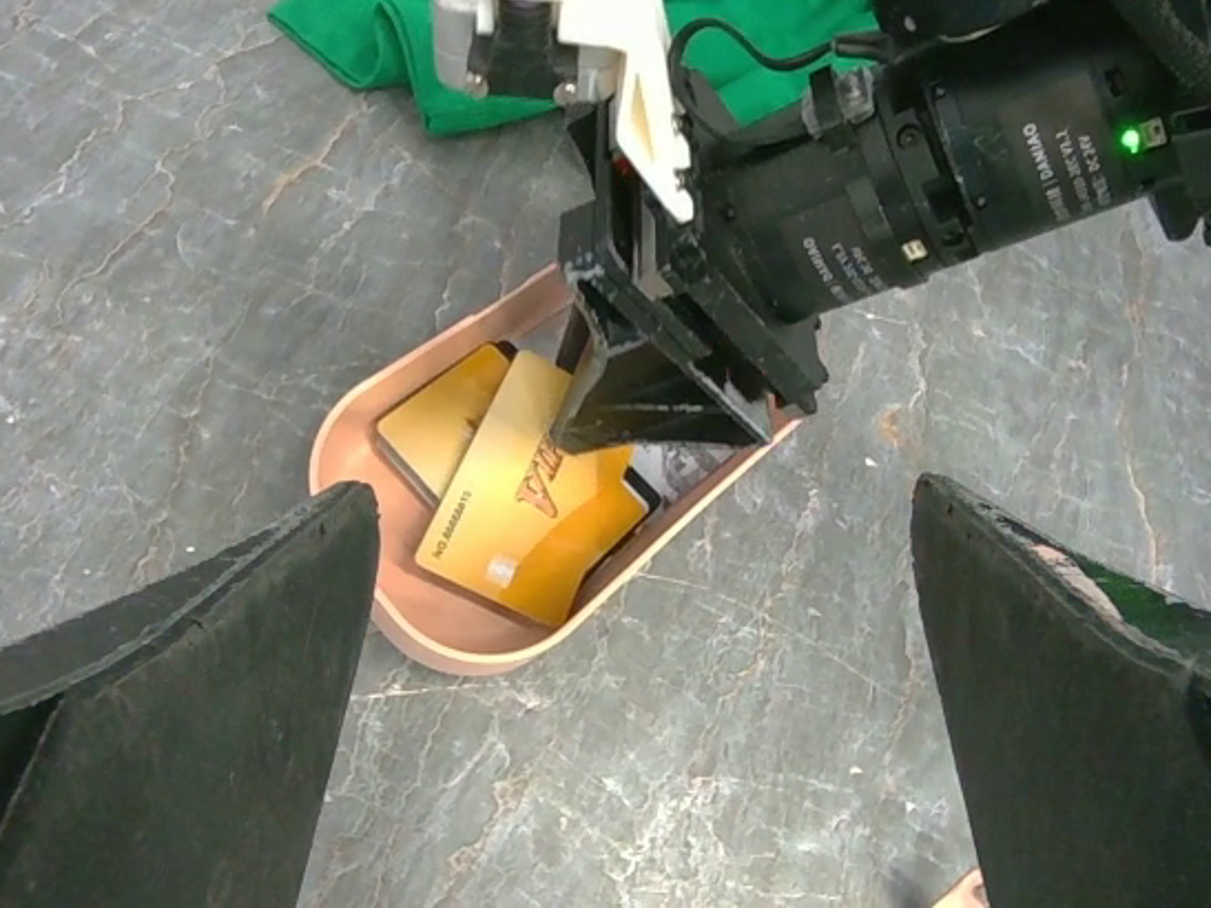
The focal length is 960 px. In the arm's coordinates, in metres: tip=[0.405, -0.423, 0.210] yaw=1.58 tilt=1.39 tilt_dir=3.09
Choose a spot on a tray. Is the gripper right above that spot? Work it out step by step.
Tray: at (342, 432)
Spot straight below the gripper: (476, 709)
Gap right in the picture ≈ -0.052 m
Gap up in the picture ≈ 0.078 m
Picture right, in the arm's axes = (cos(yaw), sin(yaw)) = (cos(1.58), sin(1.58)) = (-0.009, 1.000)
Picture up, in the arm's axes = (-sin(yaw), cos(yaw)) = (-1.000, -0.009)
Move = gap right · picture right + gap up · picture up = -0.052 · (-0.009, 1.000) + 0.078 · (-1.000, -0.009) = (-0.078, -0.053) m
Goal = tip + move = (0.405, -0.423) + (-0.078, -0.053) = (0.327, -0.476) m
Length of the move = √((-0.078)² + (-0.053)²) = 0.094 m
Lined up (within 0.02 m)? 0.094 ≥ 0.02, so no
